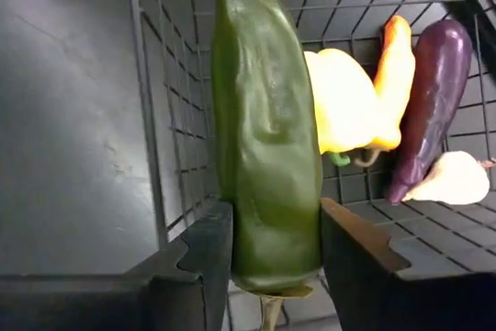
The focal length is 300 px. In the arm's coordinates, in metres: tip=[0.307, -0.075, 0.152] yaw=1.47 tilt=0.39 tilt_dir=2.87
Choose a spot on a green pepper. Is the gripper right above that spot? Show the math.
Green pepper: at (266, 147)
Where the gripper would land: (281, 215)
Offset right in the image ≈ -0.007 m
Offset up in the image ≈ 0.024 m
Image right, in the arm's axes = (cos(yaw), sin(yaw)) = (cos(1.47), sin(1.47)) = (0.101, 0.995)
Image up, in the arm's axes = (-sin(yaw), cos(yaw)) = (-0.995, 0.101)
Move = offset right * image right + offset up * image up = -0.007 * (0.101, 0.995) + 0.024 * (-0.995, 0.101) = (-0.025, -0.005) m
New position = tip + move = (0.307, -0.075) + (-0.025, -0.005) = (0.282, -0.080) m
Distance to move = sqrt((-0.025)^2 + (-0.005)^2) = 0.025 m
Lined up (within 0.02 m)? 0.025 >= 0.02, so no
